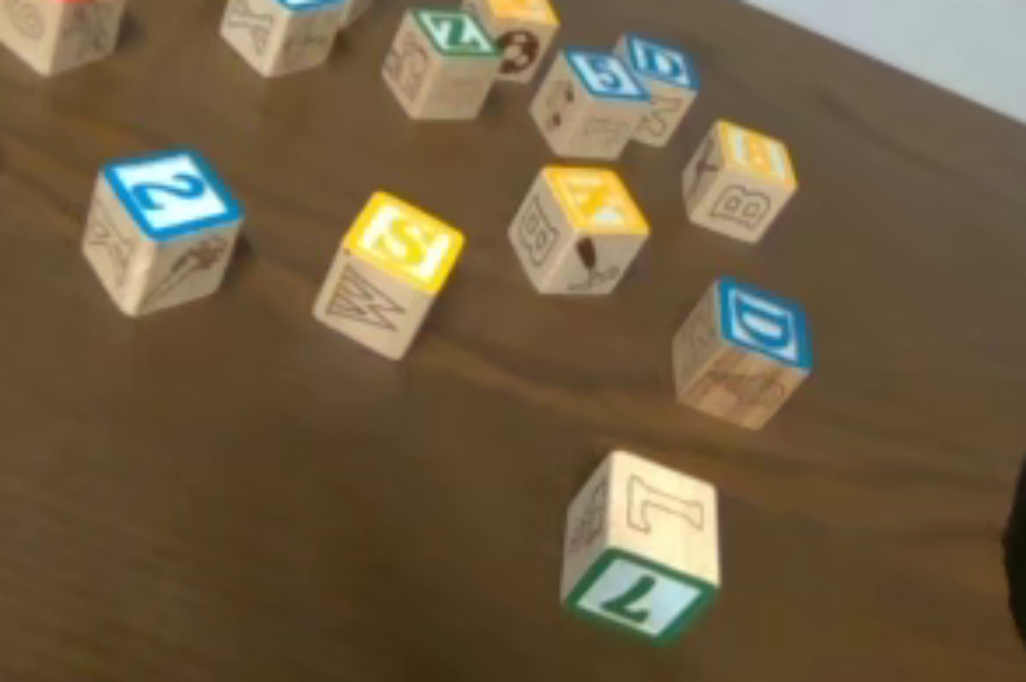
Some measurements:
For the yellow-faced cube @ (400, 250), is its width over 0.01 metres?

Yes.

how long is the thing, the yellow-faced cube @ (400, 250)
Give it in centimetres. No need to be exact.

The physical length of the yellow-faced cube @ (400, 250) comes to roughly 4 centimetres.

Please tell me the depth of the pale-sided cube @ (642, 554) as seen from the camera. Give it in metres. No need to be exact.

From where the picture was taken, the pale-sided cube @ (642, 554) is about 0.27 metres away.

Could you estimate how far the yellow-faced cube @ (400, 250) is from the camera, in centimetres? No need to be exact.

From where the picture was taken, the yellow-faced cube @ (400, 250) is about 32 centimetres away.

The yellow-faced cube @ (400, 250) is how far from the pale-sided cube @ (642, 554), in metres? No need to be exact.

In the real scene, the pale-sided cube @ (642, 554) and the yellow-faced cube @ (400, 250) are separated by 0.10 metres, point to point.

